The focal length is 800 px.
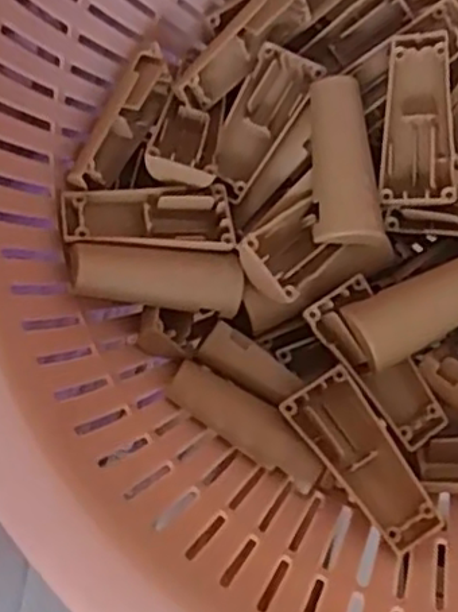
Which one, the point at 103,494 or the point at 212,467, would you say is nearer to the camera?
the point at 103,494

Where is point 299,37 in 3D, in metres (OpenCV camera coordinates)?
(0.022, -0.085, 0.250)

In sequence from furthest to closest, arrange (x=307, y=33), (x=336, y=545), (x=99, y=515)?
1. (x=307, y=33)
2. (x=336, y=545)
3. (x=99, y=515)

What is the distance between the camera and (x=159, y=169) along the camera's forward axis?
23.1 cm

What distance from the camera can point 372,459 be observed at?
226 mm

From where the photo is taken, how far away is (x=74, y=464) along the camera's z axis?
19.0cm

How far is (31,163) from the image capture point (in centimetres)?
21.8

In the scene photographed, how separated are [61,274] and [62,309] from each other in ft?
0.035

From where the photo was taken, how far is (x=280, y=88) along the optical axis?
24.8 centimetres

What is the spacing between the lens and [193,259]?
22.9 centimetres

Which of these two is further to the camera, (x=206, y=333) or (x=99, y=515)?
(x=206, y=333)

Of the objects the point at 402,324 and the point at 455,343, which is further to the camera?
the point at 455,343

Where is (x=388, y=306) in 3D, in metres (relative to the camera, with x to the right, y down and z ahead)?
(0.044, 0.000, 0.227)

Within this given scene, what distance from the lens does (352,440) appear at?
23.1 cm

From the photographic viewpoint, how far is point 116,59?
24.2 cm

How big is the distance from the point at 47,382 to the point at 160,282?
0.045 meters

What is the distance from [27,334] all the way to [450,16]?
15.4 centimetres

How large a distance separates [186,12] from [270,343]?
10.9cm

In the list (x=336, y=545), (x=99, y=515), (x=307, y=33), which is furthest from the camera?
(x=307, y=33)

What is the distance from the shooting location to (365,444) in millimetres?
229

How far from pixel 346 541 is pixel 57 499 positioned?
8.4cm

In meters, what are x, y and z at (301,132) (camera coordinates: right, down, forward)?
(0.021, -0.052, 0.241)
